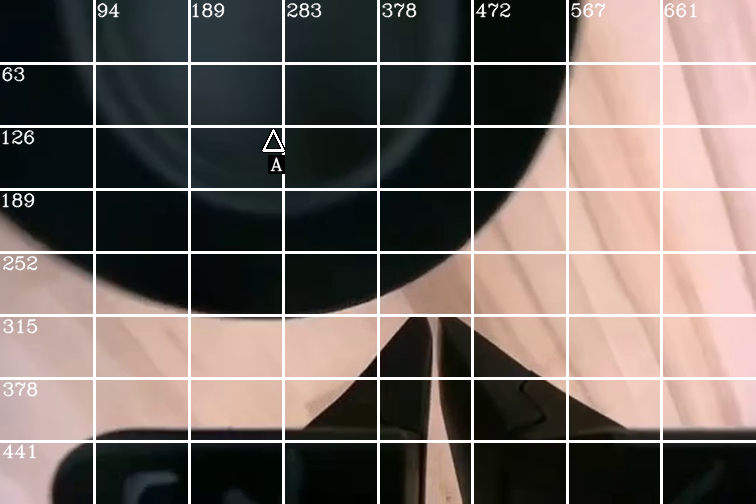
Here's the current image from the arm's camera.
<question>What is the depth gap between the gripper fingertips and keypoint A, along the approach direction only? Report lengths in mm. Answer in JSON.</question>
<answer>{"value_mm": 80}</answer>
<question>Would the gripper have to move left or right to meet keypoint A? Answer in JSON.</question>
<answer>{"value": "left"}</answer>
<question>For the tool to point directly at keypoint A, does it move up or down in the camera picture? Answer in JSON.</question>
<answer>{"value": "up"}</answer>
